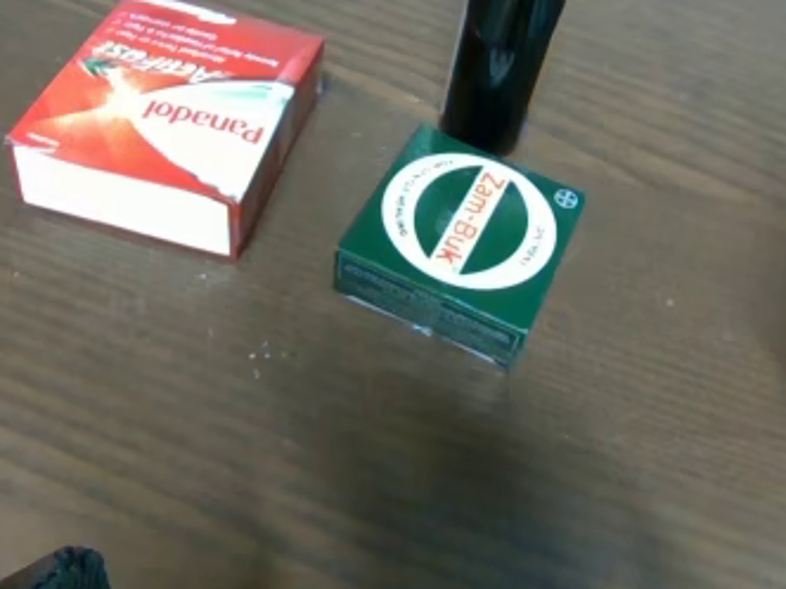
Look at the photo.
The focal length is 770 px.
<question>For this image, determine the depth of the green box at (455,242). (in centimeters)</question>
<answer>23.7 cm</answer>
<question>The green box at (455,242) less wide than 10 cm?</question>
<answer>Yes</answer>
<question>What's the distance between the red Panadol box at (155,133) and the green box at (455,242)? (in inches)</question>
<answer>3.8 in</answer>
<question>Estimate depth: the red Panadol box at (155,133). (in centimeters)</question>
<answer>23.4 cm</answer>
